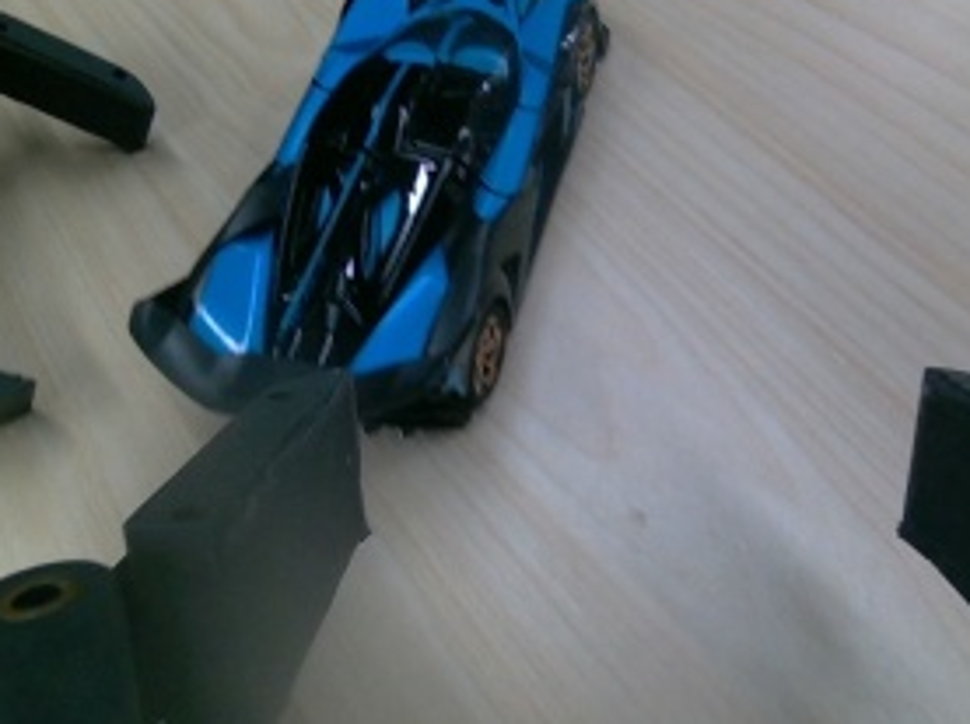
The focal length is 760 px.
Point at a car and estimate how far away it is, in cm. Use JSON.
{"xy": [393, 194], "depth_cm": 16.2}
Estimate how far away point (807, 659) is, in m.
0.137
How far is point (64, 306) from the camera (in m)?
0.198
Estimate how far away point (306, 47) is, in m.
0.233
